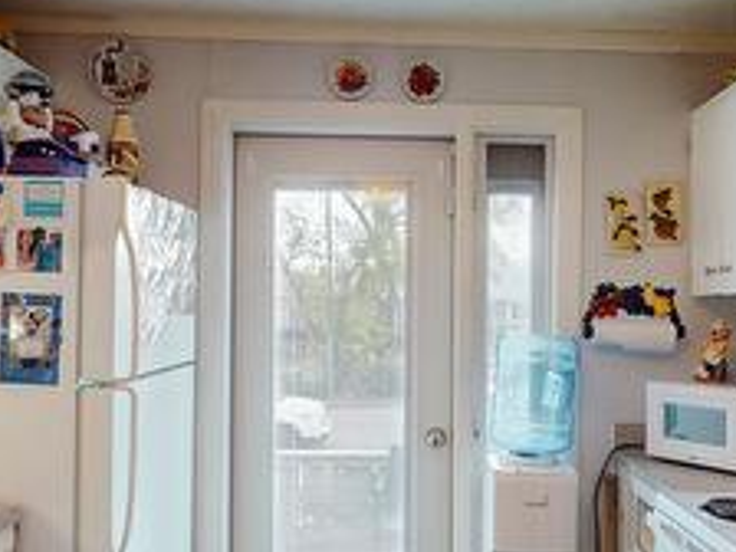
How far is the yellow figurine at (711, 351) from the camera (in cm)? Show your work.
Edge pixels: (718, 319), (710, 383)
True span ≈ 20.1 cm
Span in pixels = sqrt((718 - 710)^2 + (383 - 319)^2) = 64 px
Focal length ≈ 850 px
Depth = focal length * true span / span in pixels = 850 * 20.1 / 64 = 267.0 cm
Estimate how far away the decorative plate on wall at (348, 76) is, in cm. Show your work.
Edge pixels: (330, 78), (371, 78)
True span ≈ 14.0 cm
Span in pixels = 371 - 330 = 41 px
Depth = focal length * true span / span in pixels = 850 * 14.0 / 41 = 290.2 cm
